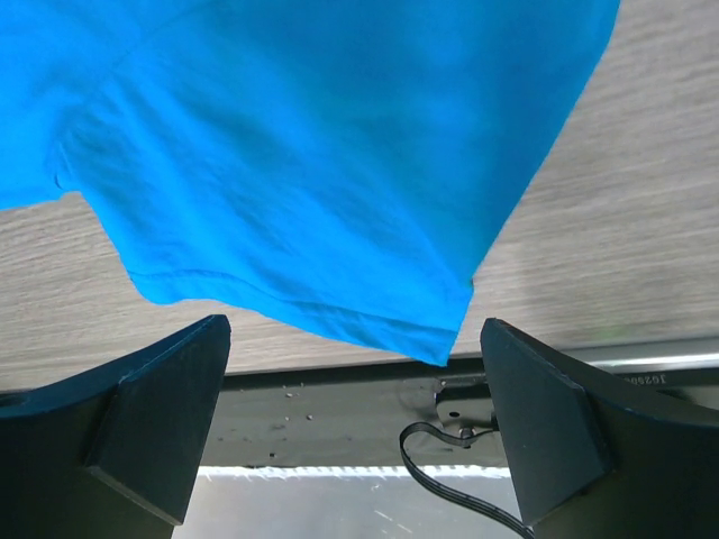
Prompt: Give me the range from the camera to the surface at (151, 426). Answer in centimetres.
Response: Estimated at 9.5 cm.

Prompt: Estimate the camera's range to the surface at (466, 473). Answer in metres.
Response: Roughly 0.322 m.

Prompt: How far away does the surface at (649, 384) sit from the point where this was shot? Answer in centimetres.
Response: Roughly 21.4 cm from the viewpoint.

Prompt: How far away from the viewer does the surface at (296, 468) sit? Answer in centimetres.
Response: It's roughly 36.9 cm from the lens.

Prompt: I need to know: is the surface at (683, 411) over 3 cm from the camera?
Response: Yes.

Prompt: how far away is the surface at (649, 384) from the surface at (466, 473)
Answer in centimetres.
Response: Estimated: 15.6 cm.

